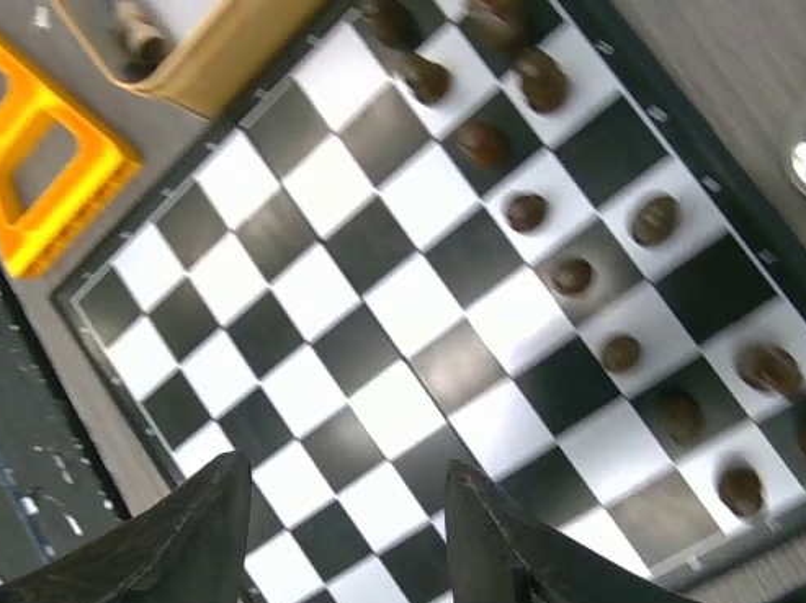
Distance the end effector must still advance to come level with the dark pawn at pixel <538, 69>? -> About 173 mm along the axis.
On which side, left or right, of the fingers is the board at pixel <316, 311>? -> Going by the photo, left.
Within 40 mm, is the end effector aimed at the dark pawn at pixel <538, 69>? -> nope
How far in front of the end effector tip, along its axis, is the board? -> 145 mm in the pointing direction.
